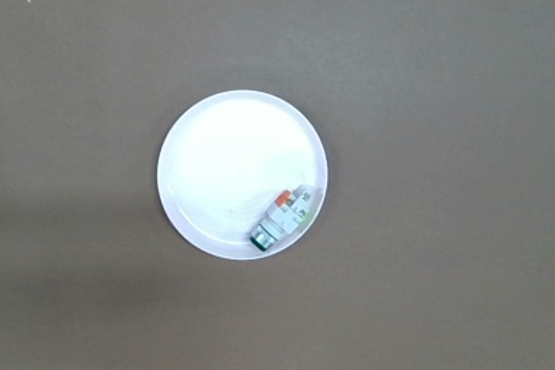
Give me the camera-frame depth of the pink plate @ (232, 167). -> roughly 610 mm
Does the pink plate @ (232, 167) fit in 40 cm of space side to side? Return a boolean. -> true
